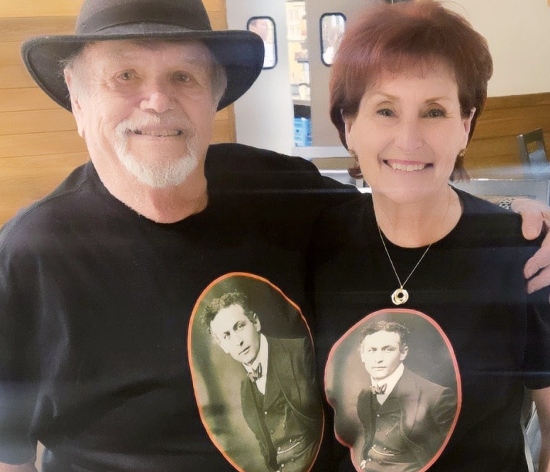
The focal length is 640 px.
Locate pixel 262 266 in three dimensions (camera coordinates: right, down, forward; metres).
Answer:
(-0.02, 0.04, 0.83)

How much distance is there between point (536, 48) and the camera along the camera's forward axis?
0.98 meters

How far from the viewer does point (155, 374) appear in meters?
0.80

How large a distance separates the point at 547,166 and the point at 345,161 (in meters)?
0.43

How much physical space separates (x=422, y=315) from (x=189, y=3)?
48cm

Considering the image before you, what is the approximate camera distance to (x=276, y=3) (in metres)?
0.96

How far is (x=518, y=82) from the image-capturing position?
985mm

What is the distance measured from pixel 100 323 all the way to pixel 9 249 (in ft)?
0.46

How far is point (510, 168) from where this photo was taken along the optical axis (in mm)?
1013

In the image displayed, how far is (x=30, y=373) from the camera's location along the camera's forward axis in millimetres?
806

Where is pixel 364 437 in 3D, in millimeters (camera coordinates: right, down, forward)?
(114, 257, 819)

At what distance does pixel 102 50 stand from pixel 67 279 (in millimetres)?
274

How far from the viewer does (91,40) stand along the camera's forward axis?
0.73 m

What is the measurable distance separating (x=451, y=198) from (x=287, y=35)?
0.35 meters

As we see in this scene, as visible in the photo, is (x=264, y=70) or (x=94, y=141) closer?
(x=94, y=141)

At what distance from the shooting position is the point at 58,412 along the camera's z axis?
32.4 inches

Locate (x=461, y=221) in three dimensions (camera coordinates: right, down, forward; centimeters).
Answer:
(24, -2, 81)

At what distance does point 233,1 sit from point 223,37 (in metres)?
0.20

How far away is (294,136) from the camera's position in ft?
3.29

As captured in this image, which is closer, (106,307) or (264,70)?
(106,307)
